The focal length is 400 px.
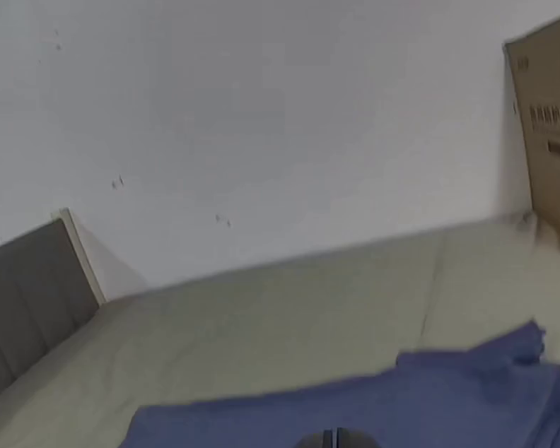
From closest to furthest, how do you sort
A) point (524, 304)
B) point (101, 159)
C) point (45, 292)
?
1. point (524, 304)
2. point (45, 292)
3. point (101, 159)

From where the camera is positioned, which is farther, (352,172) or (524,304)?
(352,172)

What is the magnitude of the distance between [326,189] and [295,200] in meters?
0.10

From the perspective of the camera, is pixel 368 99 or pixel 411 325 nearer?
pixel 411 325

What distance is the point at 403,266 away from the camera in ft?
2.93

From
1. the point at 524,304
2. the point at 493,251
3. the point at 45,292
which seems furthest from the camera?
the point at 45,292

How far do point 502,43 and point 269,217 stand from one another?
0.85 m

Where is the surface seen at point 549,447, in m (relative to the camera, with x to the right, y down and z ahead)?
(0.275, 0.227, 0.303)

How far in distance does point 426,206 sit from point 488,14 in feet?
1.94

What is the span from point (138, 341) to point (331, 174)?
694 millimetres

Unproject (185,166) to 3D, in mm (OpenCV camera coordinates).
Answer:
(-296, -182, 1238)

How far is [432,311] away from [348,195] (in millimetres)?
549

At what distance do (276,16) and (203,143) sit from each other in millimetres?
430

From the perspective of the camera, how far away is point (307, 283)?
98.2 centimetres

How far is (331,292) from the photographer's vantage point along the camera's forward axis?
0.87m

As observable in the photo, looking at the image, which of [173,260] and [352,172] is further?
[173,260]

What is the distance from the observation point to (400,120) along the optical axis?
1.06 m

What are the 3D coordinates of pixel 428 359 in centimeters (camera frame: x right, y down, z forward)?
(21.3, 19.4, 52.7)

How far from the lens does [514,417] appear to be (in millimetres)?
364

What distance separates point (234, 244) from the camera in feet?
4.17

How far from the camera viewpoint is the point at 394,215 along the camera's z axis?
1131 mm

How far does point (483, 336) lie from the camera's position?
54.1 cm

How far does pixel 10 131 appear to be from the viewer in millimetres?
1358
